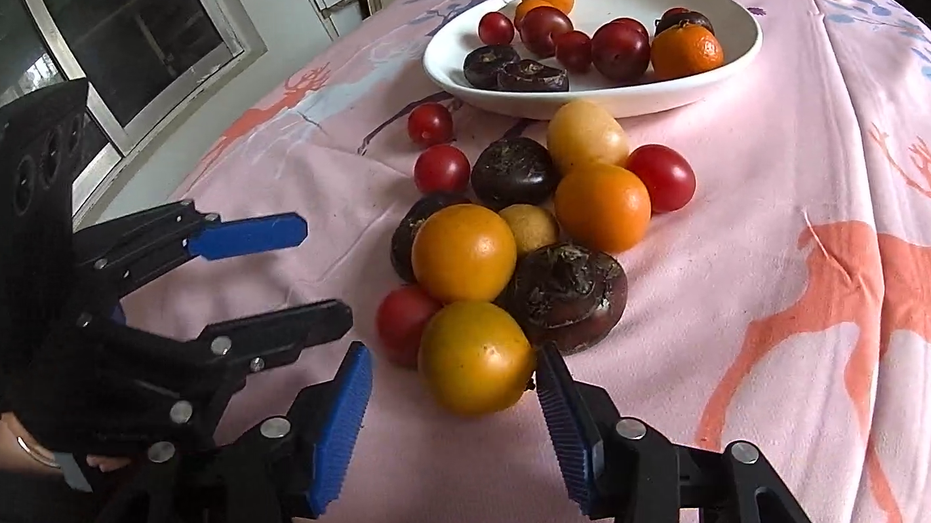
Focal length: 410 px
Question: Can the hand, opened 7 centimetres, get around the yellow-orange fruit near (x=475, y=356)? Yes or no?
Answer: Yes.

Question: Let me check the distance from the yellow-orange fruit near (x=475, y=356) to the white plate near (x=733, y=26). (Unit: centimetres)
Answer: It's about 29.8 centimetres.

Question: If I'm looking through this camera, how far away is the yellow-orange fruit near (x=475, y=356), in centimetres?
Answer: Looks like 11.2 centimetres.

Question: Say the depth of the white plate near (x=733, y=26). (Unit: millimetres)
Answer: Somewhere near 212 millimetres.

